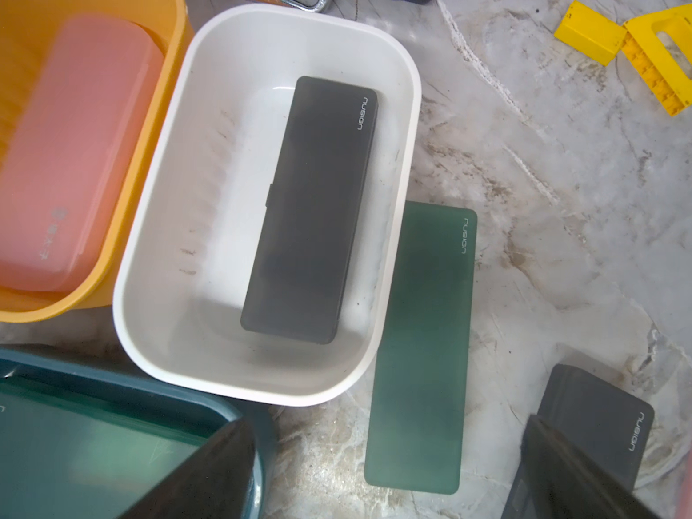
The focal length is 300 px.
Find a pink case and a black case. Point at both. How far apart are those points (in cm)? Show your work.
Pink case: at (45, 221), depth ~ 22.2 cm
Black case: at (294, 301), depth ~ 21.9 cm
Gap in the image plane ~ 19.4 cm
Depth gap = 22.2 - 21.9 = 0.3 cm
Distance = sqrt(gap in the image plane**2 + depth gap**2) = sqrt(19.4**2 + 0.3**2) = 19.4 cm
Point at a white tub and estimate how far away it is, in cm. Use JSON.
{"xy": [184, 276], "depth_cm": 22.7}
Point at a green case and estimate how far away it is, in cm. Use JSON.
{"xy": [421, 363], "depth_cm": 22.1}
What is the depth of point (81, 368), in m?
0.170
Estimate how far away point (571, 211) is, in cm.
27.2
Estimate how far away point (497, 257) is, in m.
0.263
